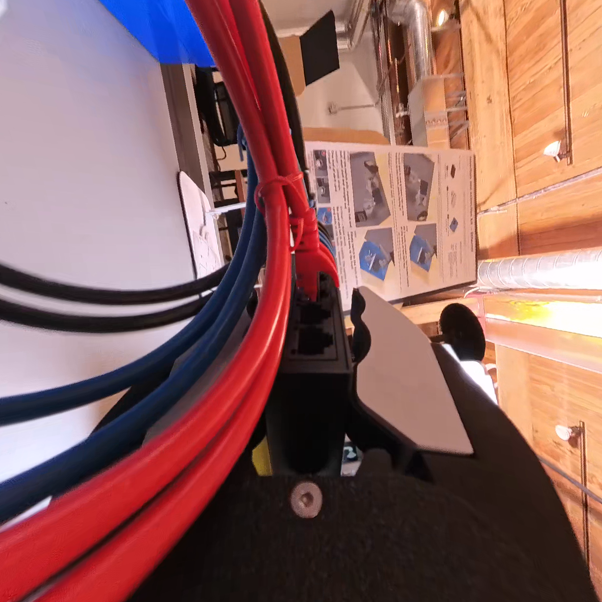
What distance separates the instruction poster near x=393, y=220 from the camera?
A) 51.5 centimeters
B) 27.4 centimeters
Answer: A) 51.5 centimeters
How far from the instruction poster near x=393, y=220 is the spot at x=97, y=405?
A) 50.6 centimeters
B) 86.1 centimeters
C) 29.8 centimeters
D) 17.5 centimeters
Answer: A) 50.6 centimeters
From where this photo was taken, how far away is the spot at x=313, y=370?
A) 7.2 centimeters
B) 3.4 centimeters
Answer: A) 7.2 centimeters
